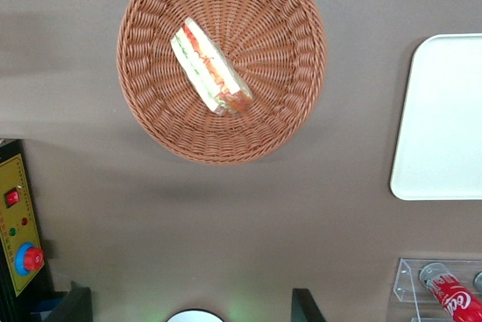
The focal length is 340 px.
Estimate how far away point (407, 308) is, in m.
0.695
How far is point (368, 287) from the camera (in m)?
0.679
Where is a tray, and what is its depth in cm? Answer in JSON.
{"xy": [450, 118], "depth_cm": 54.2}
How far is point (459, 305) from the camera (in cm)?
56.5
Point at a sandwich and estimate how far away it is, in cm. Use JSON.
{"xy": [209, 67], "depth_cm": 43.6}
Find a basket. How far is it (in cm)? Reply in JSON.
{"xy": [157, 110], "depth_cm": 53.1}
